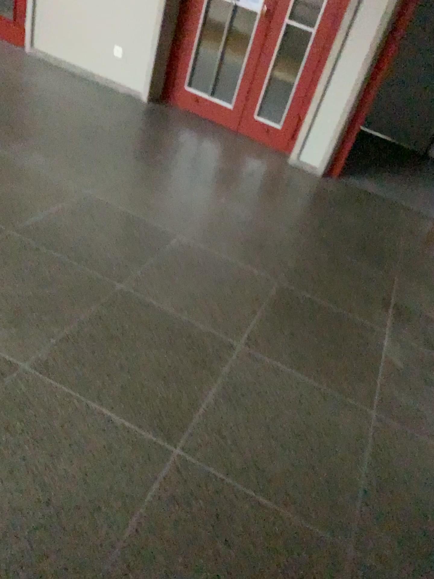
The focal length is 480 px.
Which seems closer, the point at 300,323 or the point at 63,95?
the point at 300,323

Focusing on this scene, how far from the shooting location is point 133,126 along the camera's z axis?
432 cm

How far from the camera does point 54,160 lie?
10.9ft

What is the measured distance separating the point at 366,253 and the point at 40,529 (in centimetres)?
283

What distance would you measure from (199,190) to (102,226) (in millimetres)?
1017

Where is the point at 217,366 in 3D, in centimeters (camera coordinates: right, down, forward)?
(0, 37, 215)

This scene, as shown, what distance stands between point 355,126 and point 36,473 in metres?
3.90

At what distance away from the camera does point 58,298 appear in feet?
7.34

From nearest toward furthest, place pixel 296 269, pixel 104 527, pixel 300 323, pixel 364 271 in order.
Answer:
pixel 104 527 < pixel 300 323 < pixel 296 269 < pixel 364 271

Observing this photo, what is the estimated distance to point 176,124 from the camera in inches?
184

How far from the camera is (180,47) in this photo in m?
4.78

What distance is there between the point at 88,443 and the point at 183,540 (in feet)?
1.50

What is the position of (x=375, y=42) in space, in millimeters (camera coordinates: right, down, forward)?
(1295, -1958, 3895)

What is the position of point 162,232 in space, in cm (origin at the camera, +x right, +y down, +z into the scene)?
(-33, -31, 297)

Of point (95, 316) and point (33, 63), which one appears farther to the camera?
point (33, 63)

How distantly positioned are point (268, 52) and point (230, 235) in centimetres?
224

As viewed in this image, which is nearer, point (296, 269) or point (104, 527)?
point (104, 527)

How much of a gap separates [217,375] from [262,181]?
2.38 metres

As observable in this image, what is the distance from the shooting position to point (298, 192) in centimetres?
410

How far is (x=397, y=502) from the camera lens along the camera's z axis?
1.82 meters

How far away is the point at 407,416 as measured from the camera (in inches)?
87.0

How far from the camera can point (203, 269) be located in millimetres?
2771

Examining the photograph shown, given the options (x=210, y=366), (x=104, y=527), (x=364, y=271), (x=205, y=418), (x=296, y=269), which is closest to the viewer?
(x=104, y=527)
